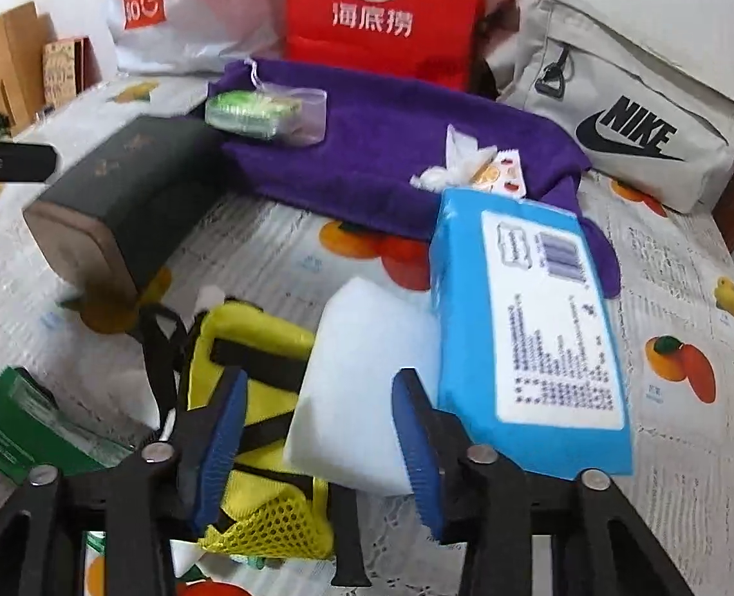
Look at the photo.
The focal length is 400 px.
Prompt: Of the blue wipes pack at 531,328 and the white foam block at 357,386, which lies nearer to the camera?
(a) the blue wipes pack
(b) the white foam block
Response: b

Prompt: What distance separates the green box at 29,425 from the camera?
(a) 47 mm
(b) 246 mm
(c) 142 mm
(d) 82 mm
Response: c

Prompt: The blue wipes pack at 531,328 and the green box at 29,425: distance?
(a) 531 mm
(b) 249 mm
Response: b

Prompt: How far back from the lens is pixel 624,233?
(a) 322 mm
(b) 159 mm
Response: a

